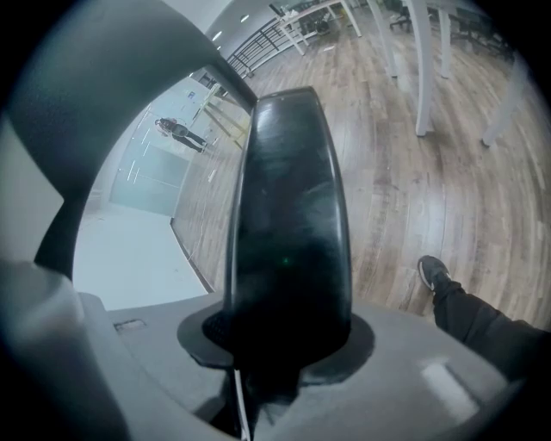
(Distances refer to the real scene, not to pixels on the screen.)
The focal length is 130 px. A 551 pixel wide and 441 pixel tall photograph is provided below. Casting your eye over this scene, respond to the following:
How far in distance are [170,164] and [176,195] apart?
3.577 feet

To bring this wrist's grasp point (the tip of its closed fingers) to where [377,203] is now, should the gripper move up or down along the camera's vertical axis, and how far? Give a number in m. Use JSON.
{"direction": "up", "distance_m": 0.147}

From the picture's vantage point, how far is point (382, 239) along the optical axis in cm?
52.0

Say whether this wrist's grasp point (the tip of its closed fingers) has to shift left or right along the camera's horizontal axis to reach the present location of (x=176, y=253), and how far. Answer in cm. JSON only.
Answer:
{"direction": "left", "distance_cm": 175.4}

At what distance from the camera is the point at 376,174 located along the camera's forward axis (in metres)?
0.57

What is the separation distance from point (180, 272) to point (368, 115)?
249.0cm

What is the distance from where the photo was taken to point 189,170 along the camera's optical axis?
3.70m

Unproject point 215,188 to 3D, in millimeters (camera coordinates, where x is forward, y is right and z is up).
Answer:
(1806, -919, 510)

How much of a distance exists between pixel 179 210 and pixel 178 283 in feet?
10.09

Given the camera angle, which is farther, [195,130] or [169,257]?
[195,130]

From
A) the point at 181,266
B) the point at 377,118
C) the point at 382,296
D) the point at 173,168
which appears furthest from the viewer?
the point at 173,168

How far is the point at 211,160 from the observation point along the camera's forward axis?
7.569ft

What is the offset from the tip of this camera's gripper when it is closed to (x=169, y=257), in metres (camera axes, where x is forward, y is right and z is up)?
(1.547, -1.685, -0.509)

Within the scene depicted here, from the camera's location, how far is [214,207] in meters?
1.68

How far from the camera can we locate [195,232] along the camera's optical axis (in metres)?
2.00

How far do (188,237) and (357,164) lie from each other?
2818 millimetres

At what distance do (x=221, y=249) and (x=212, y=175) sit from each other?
141.3cm

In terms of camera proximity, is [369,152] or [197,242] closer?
[369,152]

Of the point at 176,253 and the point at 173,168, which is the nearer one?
the point at 176,253

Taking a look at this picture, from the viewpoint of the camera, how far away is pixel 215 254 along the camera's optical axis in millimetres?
1427

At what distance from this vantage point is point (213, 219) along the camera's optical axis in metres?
1.64

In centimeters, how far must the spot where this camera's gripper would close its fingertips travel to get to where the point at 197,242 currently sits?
218.4

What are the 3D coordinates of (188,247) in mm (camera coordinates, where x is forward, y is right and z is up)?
(2126, -1640, -475)

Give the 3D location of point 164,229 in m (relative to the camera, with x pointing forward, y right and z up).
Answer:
(2.826, -2.991, -0.197)

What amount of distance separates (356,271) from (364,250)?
11.5cm

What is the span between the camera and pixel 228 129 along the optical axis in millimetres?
2154

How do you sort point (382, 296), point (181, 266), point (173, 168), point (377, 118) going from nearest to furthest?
point (382, 296), point (377, 118), point (181, 266), point (173, 168)
